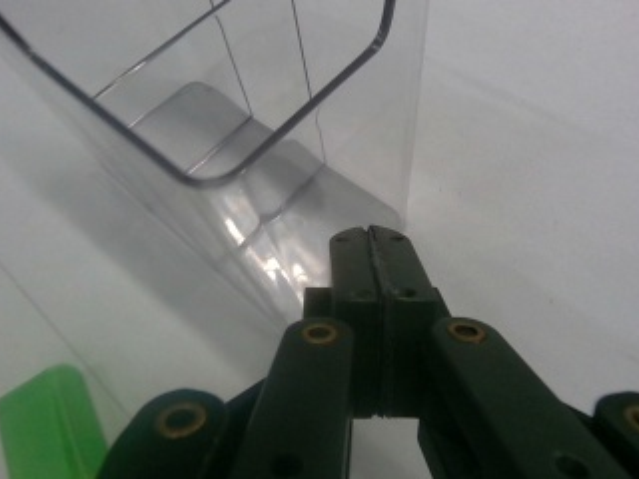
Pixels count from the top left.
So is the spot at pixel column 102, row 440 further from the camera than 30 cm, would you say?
no
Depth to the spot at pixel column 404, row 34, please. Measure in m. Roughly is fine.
0.20
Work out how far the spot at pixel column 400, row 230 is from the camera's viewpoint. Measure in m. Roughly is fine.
0.16
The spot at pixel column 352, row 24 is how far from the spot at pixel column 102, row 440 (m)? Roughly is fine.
0.21
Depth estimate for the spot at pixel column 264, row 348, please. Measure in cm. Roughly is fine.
14
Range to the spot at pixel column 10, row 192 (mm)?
189
